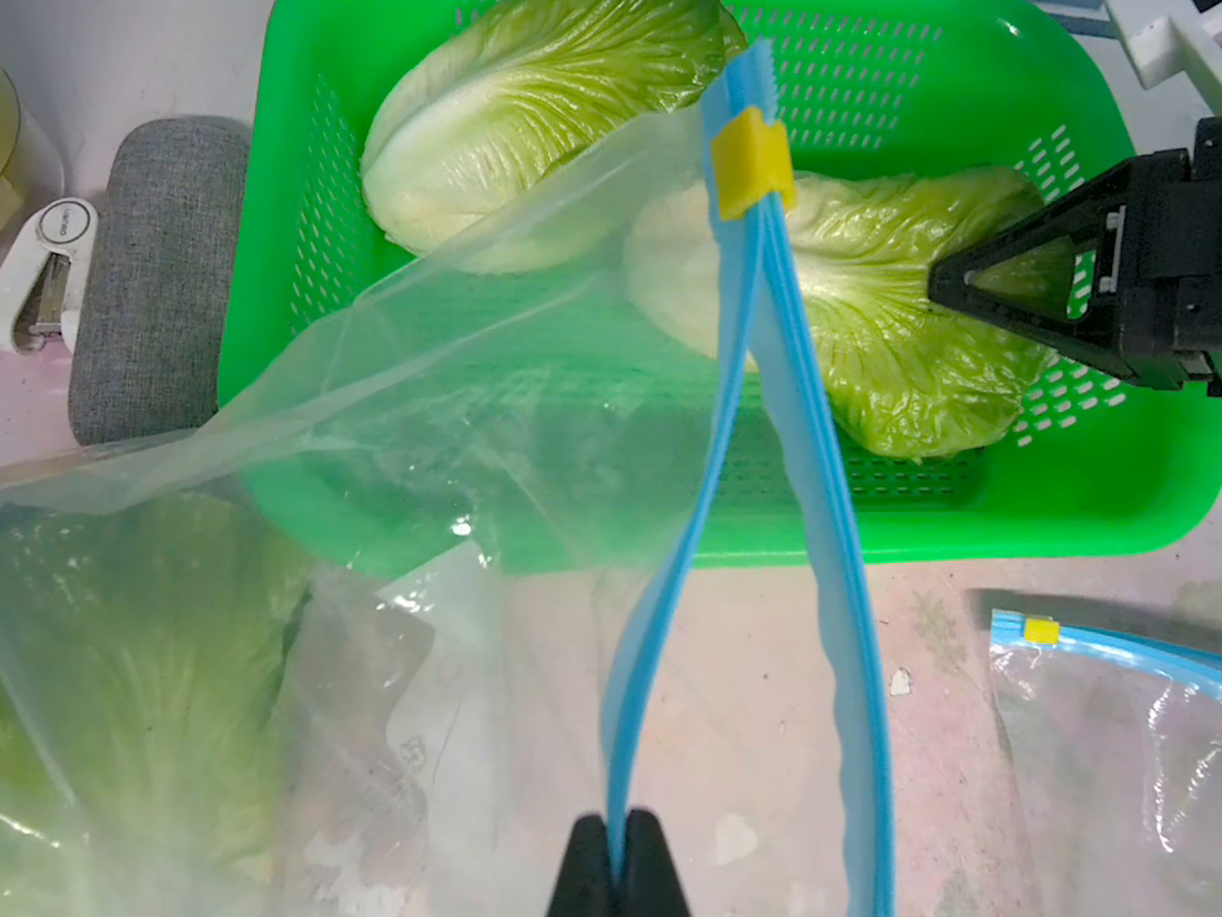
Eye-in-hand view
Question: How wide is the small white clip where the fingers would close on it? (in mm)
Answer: 38 mm

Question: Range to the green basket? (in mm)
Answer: 370 mm

